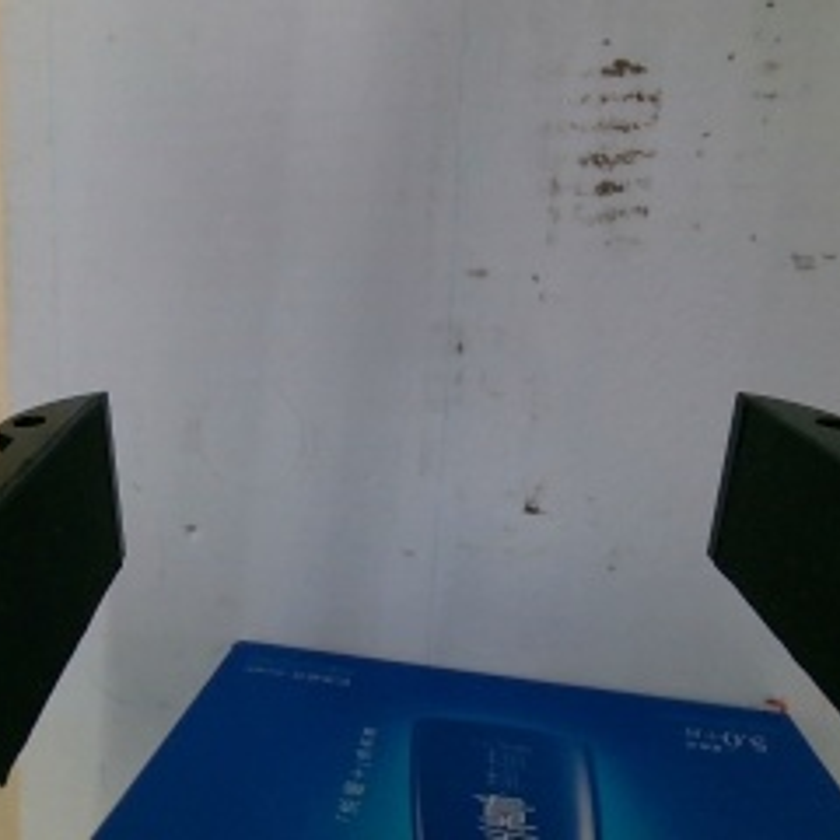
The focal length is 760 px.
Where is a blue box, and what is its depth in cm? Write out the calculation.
Pixel: (484, 750)
Endpoints: (166, 741), (803, 741)
Size in pixels = 803 - 166 = 637 px
Real size ~ 25.2 cm
Depth = focal length * real size / size in pixels = 760 * 25.2 / 637 = 30.1 cm
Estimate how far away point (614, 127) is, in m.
0.297
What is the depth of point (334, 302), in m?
0.325
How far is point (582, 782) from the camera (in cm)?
26.9
